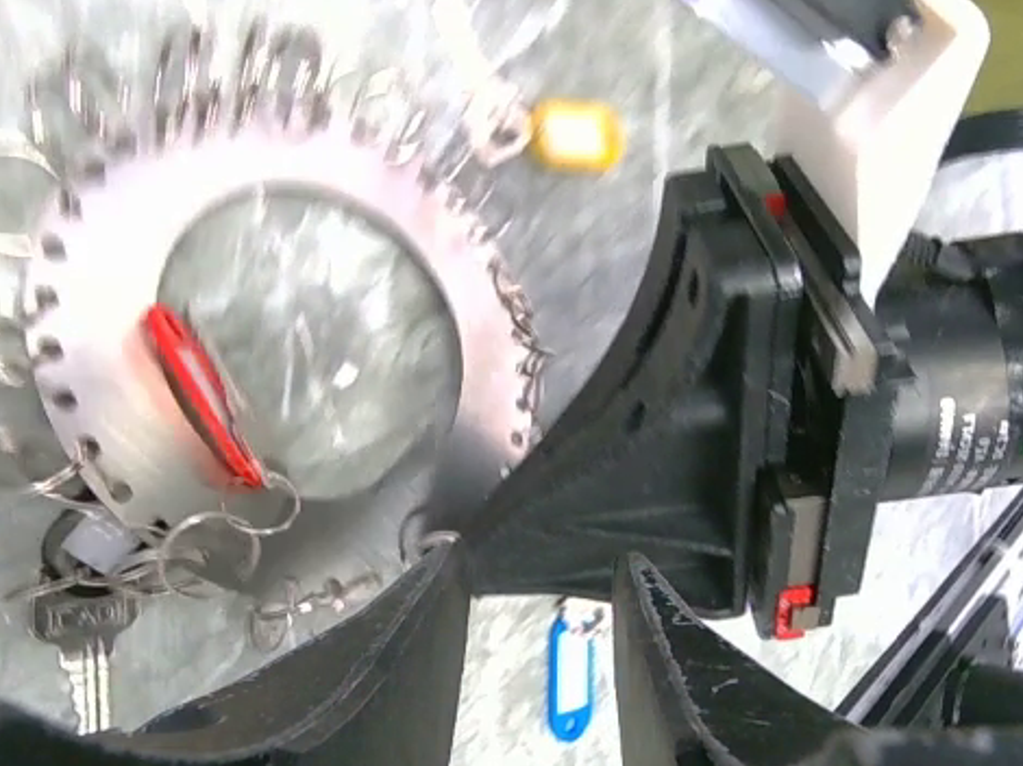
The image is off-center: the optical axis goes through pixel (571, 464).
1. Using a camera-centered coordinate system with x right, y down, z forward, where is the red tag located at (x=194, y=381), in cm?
(-9.3, -2.0, 21.0)
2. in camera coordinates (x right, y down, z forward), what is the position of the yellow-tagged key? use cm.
(0.2, -12.2, 31.3)
